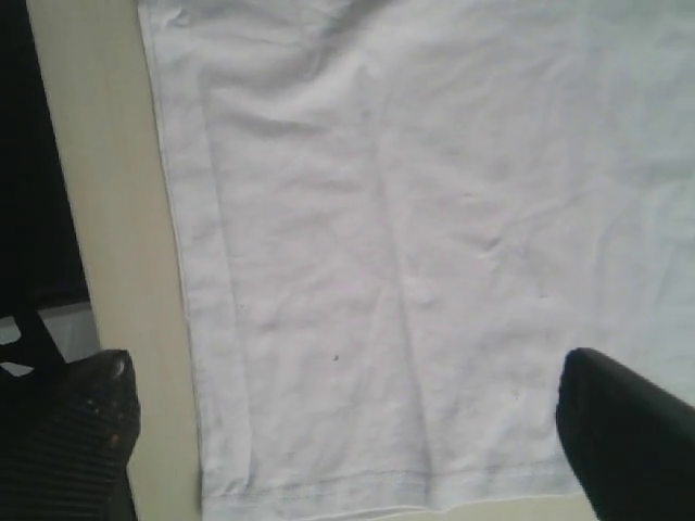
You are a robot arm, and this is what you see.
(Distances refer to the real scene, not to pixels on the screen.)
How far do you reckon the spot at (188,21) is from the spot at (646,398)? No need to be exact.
The straight-line distance between the spot at (188,21) and the spot at (646,398) is 28 centimeters.
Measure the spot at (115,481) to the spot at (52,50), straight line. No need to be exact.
The direct distance between the spot at (115,481) and the spot at (52,50) works out to 26 centimeters.
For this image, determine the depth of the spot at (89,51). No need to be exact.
Looking through the camera, the spot at (89,51) is about 29 centimeters away.
